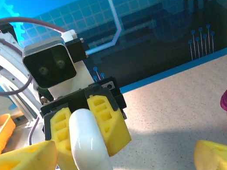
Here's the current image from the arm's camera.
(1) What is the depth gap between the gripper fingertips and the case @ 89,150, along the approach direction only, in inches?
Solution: 0.5 inches.
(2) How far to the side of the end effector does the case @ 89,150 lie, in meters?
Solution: Left: 0.023 meters.
